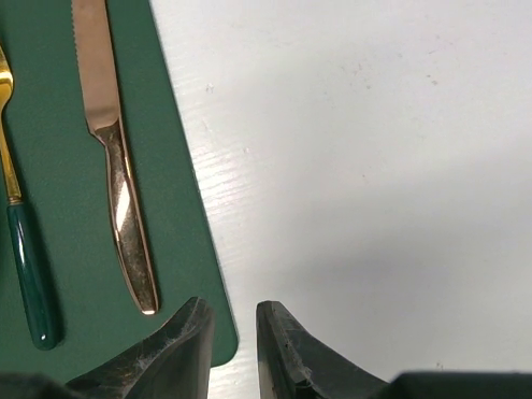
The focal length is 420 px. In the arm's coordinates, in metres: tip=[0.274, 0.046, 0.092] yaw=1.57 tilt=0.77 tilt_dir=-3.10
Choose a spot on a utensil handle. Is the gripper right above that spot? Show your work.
Utensil handle: at (127, 219)
Where the gripper would land: (242, 273)
Error right in the picture ≈ -0.061 m
Error up in the picture ≈ 0.029 m
Picture right, in the arm's axes = (cos(yaw), sin(yaw)) = (cos(1.57), sin(1.57)) = (0.001, 1.000)
Picture up, in the arm's axes = (-sin(yaw), cos(yaw)) = (-1.000, 0.001)
Move = error right · picture right + error up · picture up = -0.061 · (0.001, 1.000) + 0.029 · (-1.000, 0.001) = (-0.029, -0.061) m
Target = tip + move = (0.274, 0.046) + (-0.029, -0.061) = (0.245, -0.015) m
Length of the move = √((-0.029)² + (-0.061)²) = 0.068 m
Lined up (within 0.02 m)? 0.068 ≥ 0.02, so no
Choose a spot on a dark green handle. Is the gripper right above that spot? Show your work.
Dark green handle: at (31, 264)
Where the gripper would land: (242, 273)
Error right in the picture ≈ -0.113 m
Error up in the picture ≈ 0.005 m
Picture right, in the arm's axes = (cos(yaw), sin(yaw)) = (cos(1.57), sin(1.57)) = (0.001, 1.000)
Picture up, in the arm's axes = (-sin(yaw), cos(yaw)) = (-1.000, 0.001)
Move = error right · picture right + error up · picture up = -0.113 · (0.001, 1.000) + 0.005 · (-1.000, 0.001) = (-0.005, -0.113) m
Target = tip + move = (0.274, 0.046) + (-0.005, -0.113) = (0.269, -0.067) m
Length of the move = √((-0.005)² + (-0.113)²) = 0.113 m
Lined up (within 0.02 m)? 0.113 ≥ 0.02, so no
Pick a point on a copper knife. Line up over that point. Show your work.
Copper knife: at (94, 51)
Where the gripper would land: (242, 273)
Error right in the picture ≈ -0.077 m
Error up in the picture ≈ 0.116 m
Picture right, in the arm's axes = (cos(yaw), sin(yaw)) = (cos(1.57), sin(1.57)) = (0.001, 1.000)
Picture up, in the arm's axes = (-sin(yaw), cos(yaw)) = (-1.000, 0.001)
Move = error right · picture right + error up · picture up = -0.077 · (0.001, 1.000) + 0.116 · (-1.000, 0.001) = (-0.116, -0.077) m
Target = tip + move = (0.274, 0.046) + (-0.116, -0.077) = (0.158, -0.031) m
Length of the move = √((-0.116)² + (-0.077)²) = 0.139 m
Already lined up (within 0.02 m)? 0.139 ≥ 0.02, so no
